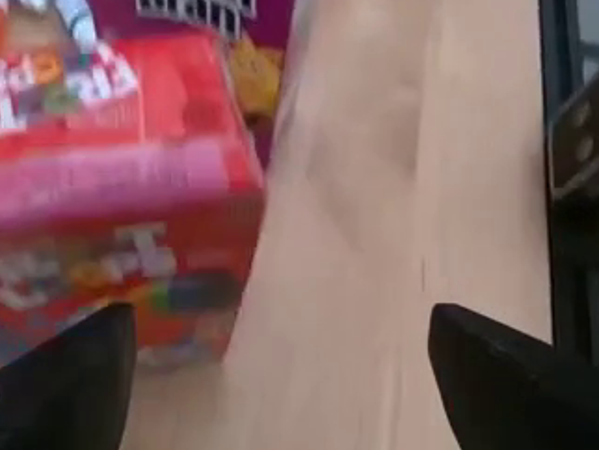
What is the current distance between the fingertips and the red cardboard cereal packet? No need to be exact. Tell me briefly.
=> The red cardboard cereal packet sits 46 millimetres from the gripper's fingertips.
